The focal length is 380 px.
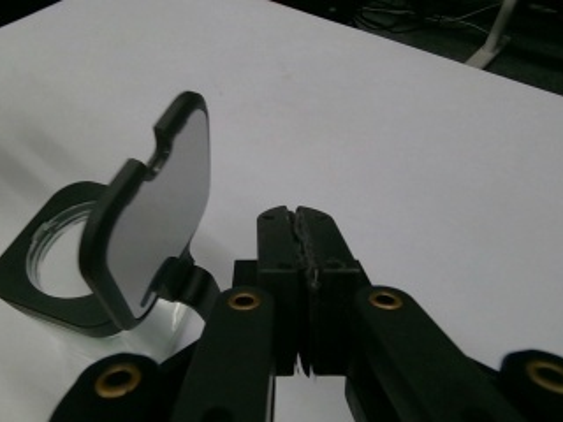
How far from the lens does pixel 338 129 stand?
348 mm

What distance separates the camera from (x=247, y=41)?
0.439m

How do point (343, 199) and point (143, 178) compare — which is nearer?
point (143, 178)

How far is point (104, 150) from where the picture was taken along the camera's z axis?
0.334 meters

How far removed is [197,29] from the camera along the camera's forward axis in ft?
1.503

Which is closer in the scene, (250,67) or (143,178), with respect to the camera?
(143,178)

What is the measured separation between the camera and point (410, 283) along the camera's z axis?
0.846 ft

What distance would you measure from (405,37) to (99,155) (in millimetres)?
1577

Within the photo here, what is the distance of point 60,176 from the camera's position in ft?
1.035

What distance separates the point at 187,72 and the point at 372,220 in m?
0.256

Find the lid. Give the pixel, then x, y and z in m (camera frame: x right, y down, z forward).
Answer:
(152,211), at (-0.042, 0.000, 0.122)

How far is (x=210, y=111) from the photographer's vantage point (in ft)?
1.194

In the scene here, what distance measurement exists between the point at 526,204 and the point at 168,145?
286 mm

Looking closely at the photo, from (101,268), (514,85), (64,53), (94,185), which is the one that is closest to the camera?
(101,268)

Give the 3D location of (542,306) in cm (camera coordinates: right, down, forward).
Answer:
(16.5, 6.1, 25.0)

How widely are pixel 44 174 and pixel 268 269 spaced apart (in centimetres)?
31.5

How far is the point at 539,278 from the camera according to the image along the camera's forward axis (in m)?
0.262

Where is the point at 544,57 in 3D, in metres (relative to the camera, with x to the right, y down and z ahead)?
(0.981, -0.576, 1.477)
